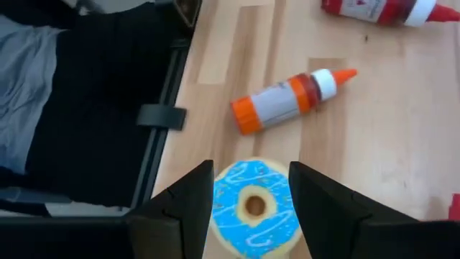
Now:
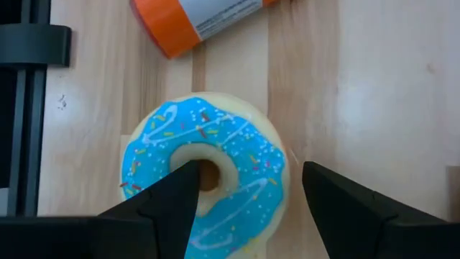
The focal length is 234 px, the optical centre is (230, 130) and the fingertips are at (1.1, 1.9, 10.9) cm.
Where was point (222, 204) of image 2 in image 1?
[265, 221]
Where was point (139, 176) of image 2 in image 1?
[222, 199]
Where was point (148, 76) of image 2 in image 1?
[226, 144]
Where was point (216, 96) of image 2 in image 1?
[269, 160]
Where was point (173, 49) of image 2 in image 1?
[247, 131]
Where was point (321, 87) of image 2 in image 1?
[331, 163]
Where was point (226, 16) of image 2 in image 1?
[278, 118]
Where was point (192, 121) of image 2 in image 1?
[254, 173]
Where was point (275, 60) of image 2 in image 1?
[304, 145]
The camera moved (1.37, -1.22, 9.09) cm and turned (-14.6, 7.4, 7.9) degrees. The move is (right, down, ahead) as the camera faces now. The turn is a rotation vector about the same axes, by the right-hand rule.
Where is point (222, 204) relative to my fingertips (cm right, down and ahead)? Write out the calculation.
Match in image 1: (265, 221)
Lens distortion: small
With the camera's turn undone = (265, 221) rotated by (14.6, -7.4, -7.9) degrees = (241, 154)
Shift in y = 154 - 204 = -50 px
Pixels from centre = 154 - 130 = 24 px
Depth = (focal length · move down - pixels from centre · move ahead) / shift = (234 · (-1.22) - 24 · 9.09) / (-50) = (-285.48 - 218.16) / (-50) = -503.64 / (-50) = 10.1 cm
Right of the camera = (x - centre x) · depth / focal length = (222 - 230) · 10.1 / 234 = -0.3 cm
Down from the camera = (y - centre y) · depth / focal length = (204 - 130) · 10.1 / 234 = 3.2 cm
Offset = (right, down, depth) - fingertips = (-0.3, 3.2, 10.1) - (1.1, 1.9, 10.9) = (-1.4, 1.3, -0.8) cm
Between the fingers? yes
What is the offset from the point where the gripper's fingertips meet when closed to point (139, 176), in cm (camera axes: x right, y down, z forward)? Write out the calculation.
Match in image 1: (222, 199)
Lens distortion: small
With the camera's turn undone = (222, 199) rotated by (14.6, -7.4, -7.9) degrees = (198, 140)
Shift in x = 198 - 139 = 59 px
Pixels from centre = 198 - 230 = -32 px
Depth = (focal length · move right - pixels from centre · move ahead) / shift = (234 · 1.37 - (-32) · 9.09) / 59 = (320.58 - (-290.88)) / 59 = 611.46 / 59 = 10.4 cm
Right of the camera = (x - centre x) · depth / focal length = (139 - 230) · 10.4 / 234 = -4.0 cm
Down from the camera = (y - centre y) · depth / focal length = (176 - 130) · 10.4 / 234 = 2.0 cm
Offset = (right, down, depth) - fingertips = (-4.0, 2.0, 10.4) - (1.1, 1.9, 10.9) = (-5.1, 0.1, -0.5) cm
Between the fingers? no
